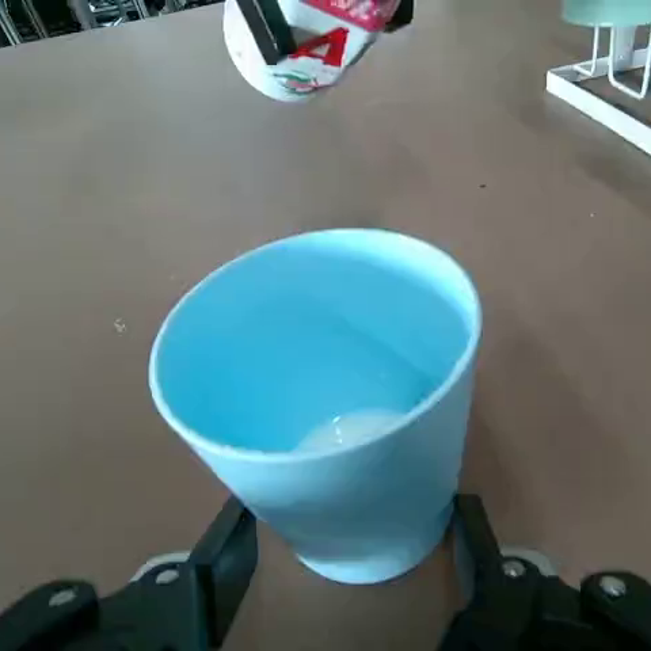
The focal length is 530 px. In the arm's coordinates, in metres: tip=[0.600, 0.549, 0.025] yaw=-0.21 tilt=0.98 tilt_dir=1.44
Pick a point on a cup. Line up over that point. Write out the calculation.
Cup: pixel (318, 407)
Where the gripper would land: (366, 538)
Error right in the image ≈ -0.012 m
Error up in the image ≈ 0.030 m
Image right, in the arm's axes = (cos(yaw), sin(yaw)) = (cos(-0.21), sin(-0.21)) = (0.978, -0.208)
Image up, in the arm's axes = (-sin(yaw), cos(yaw)) = (0.208, 0.978)
Move = error right × image right + error up × image up = -0.012 × (0.978, -0.208) + 0.030 × (0.208, 0.978) = (-0.005, 0.032) m
Target = tip + move = (0.600, 0.549) + (-0.005, 0.032) = (0.595, 0.581) m
Length of the move = √((-0.005)² + 0.032²) = 0.032 m
Lined up already (within 0.02 m)? 0.032 ≥ 0.02, so no
